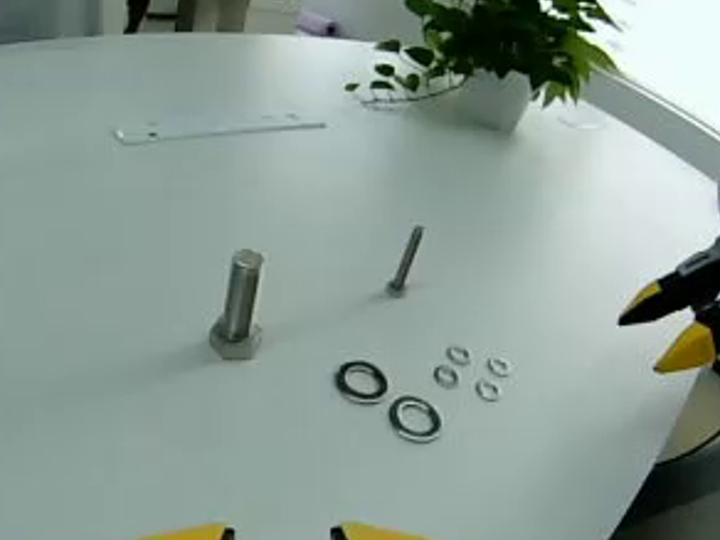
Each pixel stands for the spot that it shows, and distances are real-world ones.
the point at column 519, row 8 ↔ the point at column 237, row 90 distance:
54.2 centimetres
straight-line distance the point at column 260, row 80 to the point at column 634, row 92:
227.2 centimetres
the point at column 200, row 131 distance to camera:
61.6 centimetres
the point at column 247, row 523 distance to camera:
24.2 centimetres
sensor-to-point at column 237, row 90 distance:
78.5 centimetres
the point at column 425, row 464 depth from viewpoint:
30.2 centimetres
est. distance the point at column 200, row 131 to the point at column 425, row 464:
49.0 centimetres
